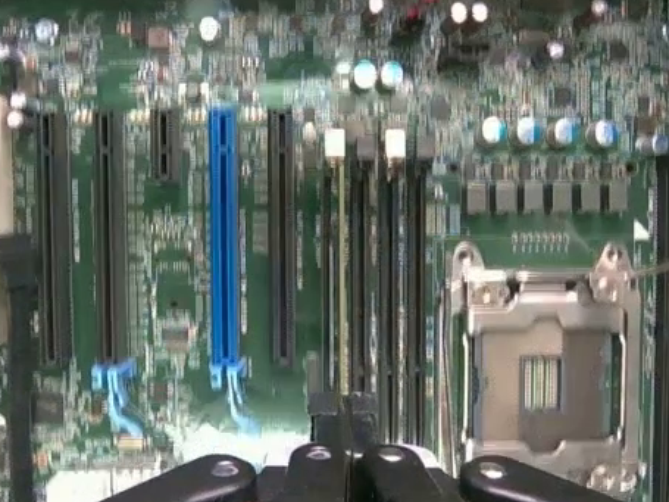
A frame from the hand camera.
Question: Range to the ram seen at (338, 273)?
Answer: 21.2 cm.

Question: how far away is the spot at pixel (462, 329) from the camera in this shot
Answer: 21.6 cm.

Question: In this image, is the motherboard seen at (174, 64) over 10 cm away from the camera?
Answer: Yes.

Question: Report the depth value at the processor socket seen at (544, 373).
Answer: 21.9 cm.

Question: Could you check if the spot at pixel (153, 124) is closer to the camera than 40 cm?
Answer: Yes.

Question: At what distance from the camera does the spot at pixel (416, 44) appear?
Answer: 21.1 cm.

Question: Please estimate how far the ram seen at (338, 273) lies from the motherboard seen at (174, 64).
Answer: 9.7 cm.

